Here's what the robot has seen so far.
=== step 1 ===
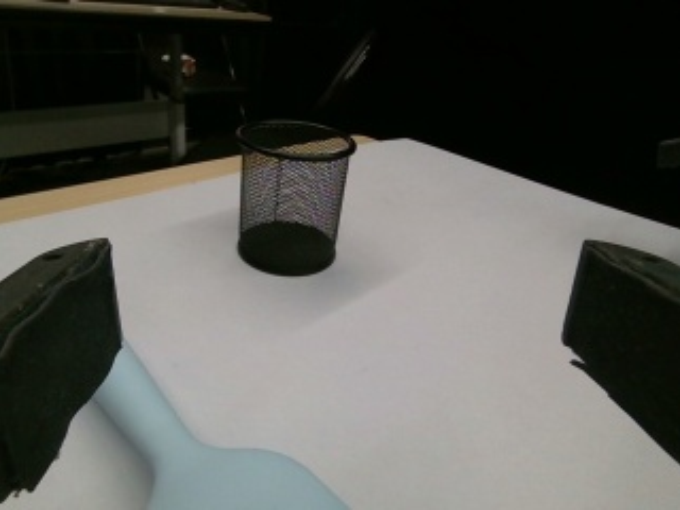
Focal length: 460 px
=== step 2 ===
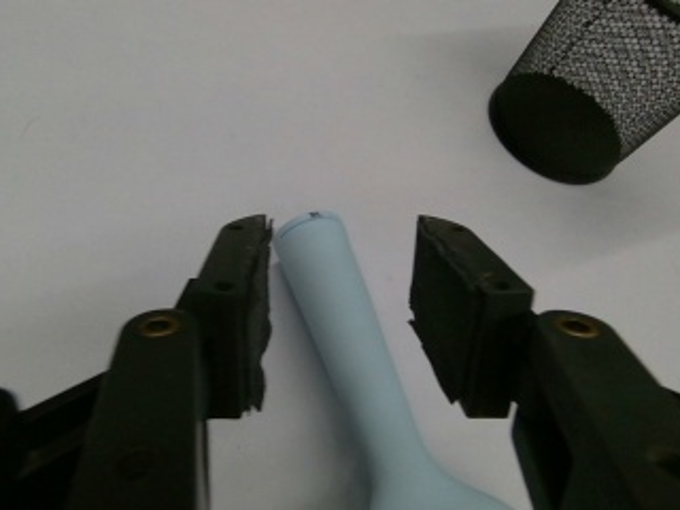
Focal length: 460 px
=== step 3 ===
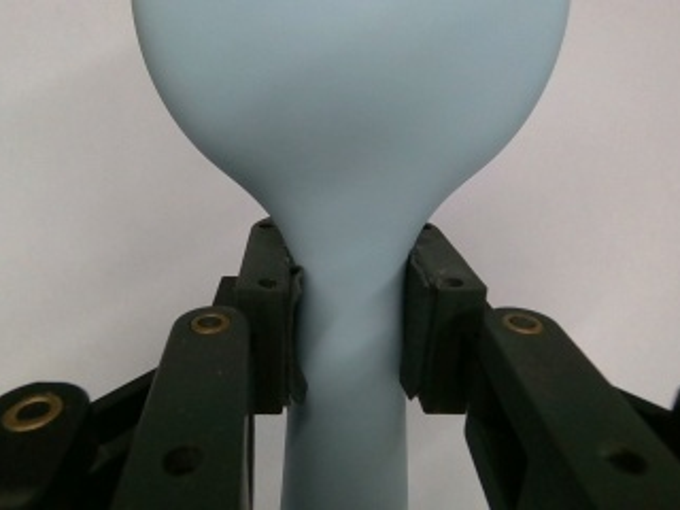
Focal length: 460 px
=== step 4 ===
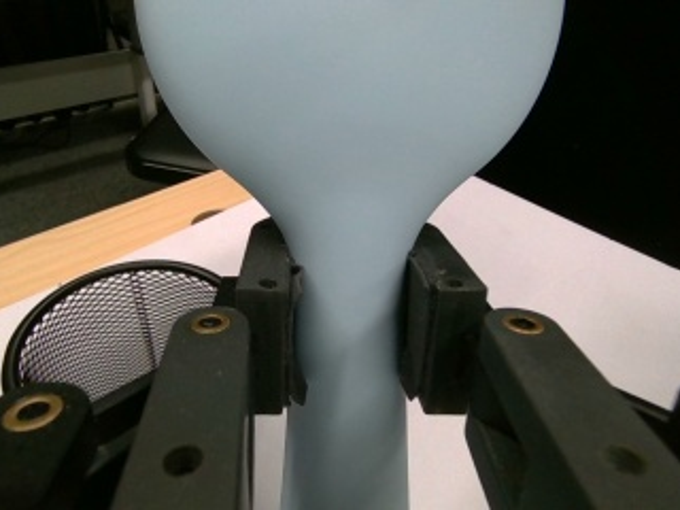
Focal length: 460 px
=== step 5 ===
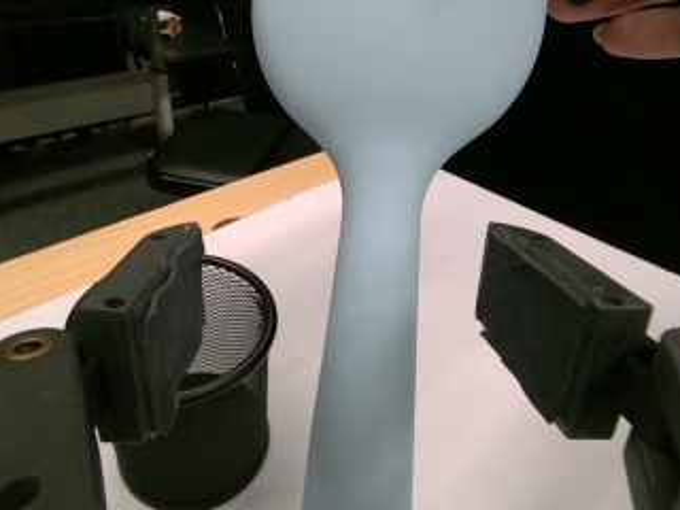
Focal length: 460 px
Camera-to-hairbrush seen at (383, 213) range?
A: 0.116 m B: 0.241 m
A
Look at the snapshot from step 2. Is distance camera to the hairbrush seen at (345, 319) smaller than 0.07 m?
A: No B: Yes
A
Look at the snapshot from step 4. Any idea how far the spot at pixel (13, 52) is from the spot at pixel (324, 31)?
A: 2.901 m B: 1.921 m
B
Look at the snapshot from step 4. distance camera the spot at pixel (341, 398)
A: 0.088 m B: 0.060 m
A
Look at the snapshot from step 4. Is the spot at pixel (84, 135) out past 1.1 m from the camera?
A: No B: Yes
B
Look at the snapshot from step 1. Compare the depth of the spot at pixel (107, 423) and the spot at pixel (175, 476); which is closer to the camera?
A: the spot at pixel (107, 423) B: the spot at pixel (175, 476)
B
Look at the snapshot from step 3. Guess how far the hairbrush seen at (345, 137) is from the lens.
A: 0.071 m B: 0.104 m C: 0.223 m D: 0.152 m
A
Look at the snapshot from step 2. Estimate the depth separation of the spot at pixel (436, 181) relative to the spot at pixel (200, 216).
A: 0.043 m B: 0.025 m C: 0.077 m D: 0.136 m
A
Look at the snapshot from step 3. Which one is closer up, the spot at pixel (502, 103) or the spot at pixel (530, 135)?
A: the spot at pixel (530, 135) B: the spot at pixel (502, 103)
B
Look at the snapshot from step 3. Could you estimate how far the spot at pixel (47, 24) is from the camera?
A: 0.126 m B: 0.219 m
B
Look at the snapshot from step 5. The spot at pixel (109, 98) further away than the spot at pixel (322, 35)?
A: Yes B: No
A
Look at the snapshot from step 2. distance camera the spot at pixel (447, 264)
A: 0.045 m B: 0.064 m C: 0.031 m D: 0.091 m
D
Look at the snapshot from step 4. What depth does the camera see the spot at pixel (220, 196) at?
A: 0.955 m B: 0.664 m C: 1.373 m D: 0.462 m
D
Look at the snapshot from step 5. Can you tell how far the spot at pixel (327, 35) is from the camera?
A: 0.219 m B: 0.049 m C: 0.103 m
C
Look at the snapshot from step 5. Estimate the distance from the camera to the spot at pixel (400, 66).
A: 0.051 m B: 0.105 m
B
